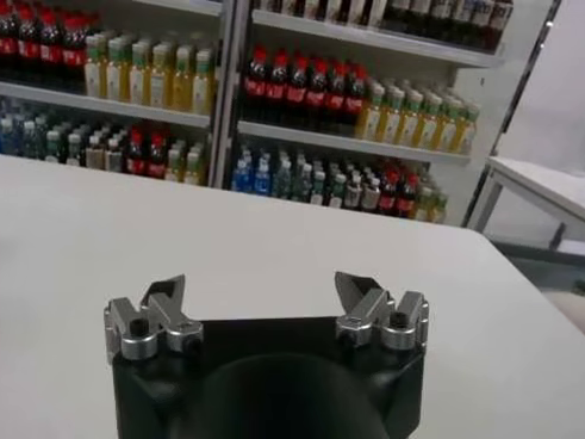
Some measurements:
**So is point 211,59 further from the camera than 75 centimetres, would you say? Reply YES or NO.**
YES

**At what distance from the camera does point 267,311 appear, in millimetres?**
409 millimetres

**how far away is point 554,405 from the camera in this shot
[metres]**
0.377 metres

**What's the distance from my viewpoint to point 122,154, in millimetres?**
1399 millimetres

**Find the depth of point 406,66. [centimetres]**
168.7 centimetres

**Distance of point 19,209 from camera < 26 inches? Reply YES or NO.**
YES

